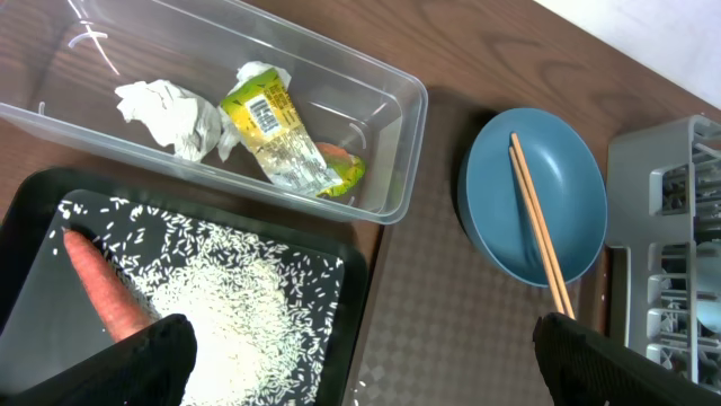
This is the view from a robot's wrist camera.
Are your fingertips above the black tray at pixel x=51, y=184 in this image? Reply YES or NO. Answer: NO.
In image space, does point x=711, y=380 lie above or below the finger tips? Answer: Point x=711, y=380 appears below the finger tips in the frame.
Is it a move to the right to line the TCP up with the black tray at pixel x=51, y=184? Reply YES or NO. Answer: NO
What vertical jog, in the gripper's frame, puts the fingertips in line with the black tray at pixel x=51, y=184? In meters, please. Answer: Shift 0.043 m down.
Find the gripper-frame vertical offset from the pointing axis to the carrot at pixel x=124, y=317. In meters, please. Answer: Move the gripper 0.128 m down.
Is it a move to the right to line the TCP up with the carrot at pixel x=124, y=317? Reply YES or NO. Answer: NO
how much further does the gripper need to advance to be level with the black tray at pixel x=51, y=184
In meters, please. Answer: About 0.198 m, forward only.
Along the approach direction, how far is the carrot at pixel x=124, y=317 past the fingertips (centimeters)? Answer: About 14.0 cm, forward only.
